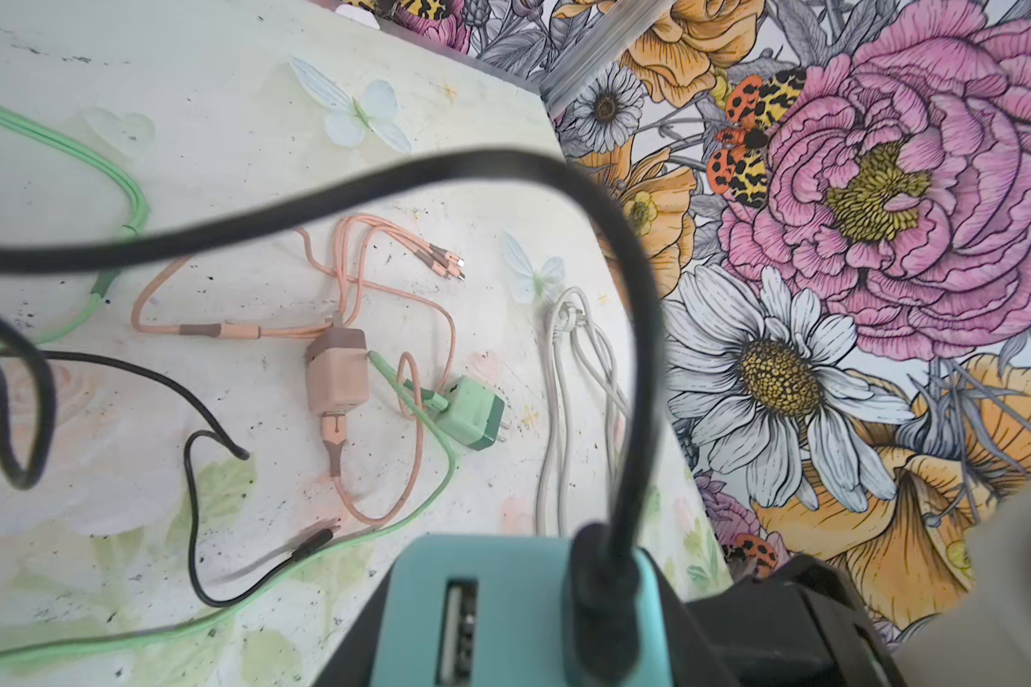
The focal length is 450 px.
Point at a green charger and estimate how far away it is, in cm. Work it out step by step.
Position in the image: (469, 406)
Endpoints: (447, 433), (481, 383)
Apparent size = sqrt((481 - 447)^2 + (433 - 383)^2) = 60 px
True size ≈ 4.6 cm
Distance from the camera = focal length * true size / apparent size = 450 * 4.6 / 60 = 34.5 cm
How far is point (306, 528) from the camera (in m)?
0.272
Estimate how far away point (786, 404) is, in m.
0.584
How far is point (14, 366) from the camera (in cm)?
21.3
